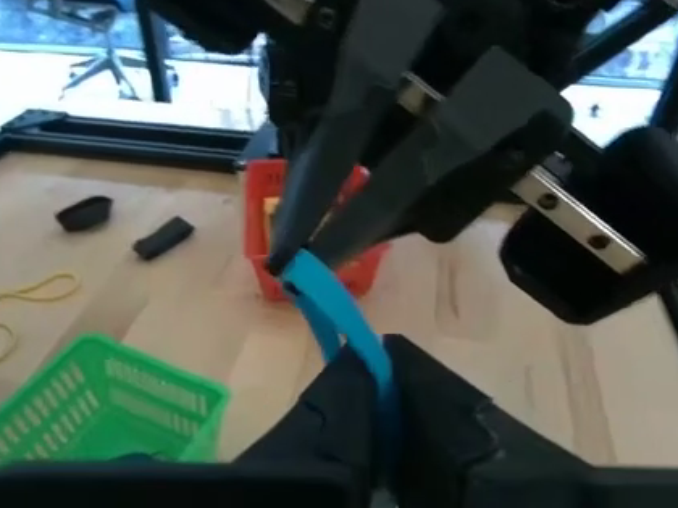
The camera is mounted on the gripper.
(1) Tell me how far into the scene the surface at (36, 507) sits, measured from the camera. Answer in cm. Answer in JSON.
Solution: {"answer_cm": 3.4}
(2) What's the depth of the surface at (296, 36) in this frame (cm)? Answer in JSON.
Solution: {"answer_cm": 14.4}
(3) I want to know how far the surface at (667, 397) is from the camera. Answer in cm. Answer in JSON.
Solution: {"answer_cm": 36.7}
